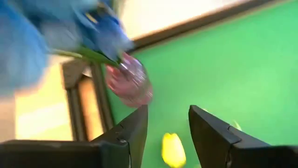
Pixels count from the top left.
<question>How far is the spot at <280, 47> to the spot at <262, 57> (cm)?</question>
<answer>4.7</answer>
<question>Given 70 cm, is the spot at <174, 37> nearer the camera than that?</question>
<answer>Yes.</answer>
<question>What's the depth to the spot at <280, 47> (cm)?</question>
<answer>31.3</answer>
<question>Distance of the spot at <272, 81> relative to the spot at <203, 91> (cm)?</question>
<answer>13.5</answer>
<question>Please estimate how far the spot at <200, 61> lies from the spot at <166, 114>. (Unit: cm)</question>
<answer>13.2</answer>
